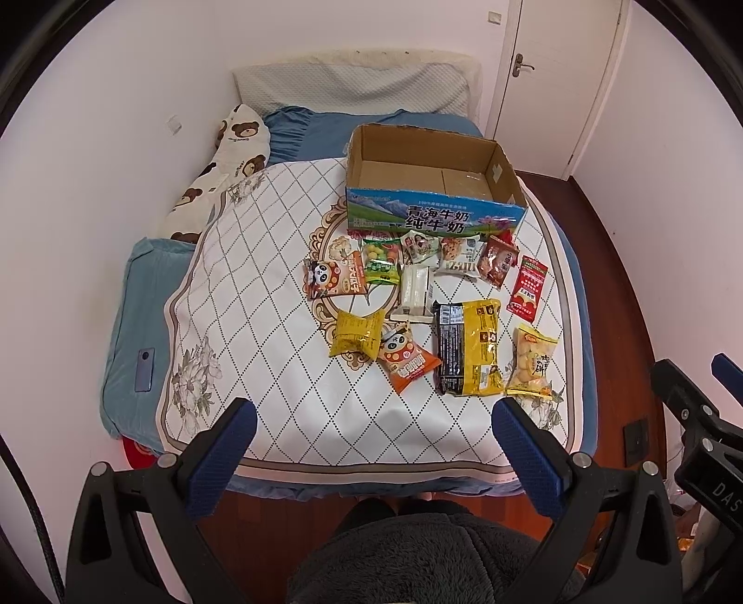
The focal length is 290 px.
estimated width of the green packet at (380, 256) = 6.8 centimeters
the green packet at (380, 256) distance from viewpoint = 54.2 centimeters
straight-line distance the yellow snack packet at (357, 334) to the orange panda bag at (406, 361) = 9.3 centimeters
